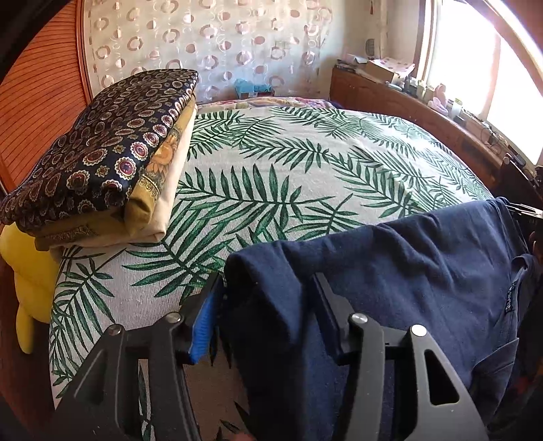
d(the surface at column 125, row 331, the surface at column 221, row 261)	0.079 metres
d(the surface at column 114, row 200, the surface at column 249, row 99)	1.293 metres
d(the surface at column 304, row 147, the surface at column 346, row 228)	0.126 metres
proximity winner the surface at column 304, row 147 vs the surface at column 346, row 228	the surface at column 346, row 228
